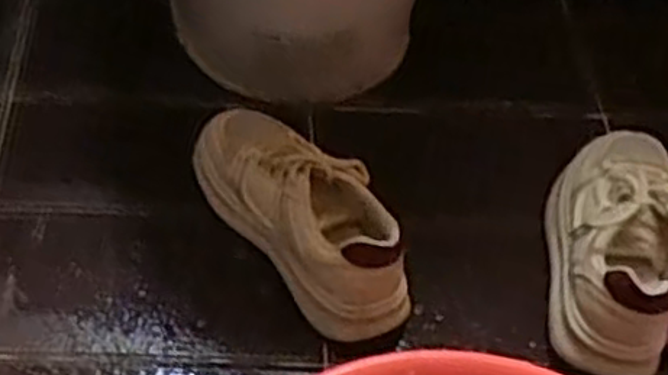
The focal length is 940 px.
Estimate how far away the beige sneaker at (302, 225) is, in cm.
79.7
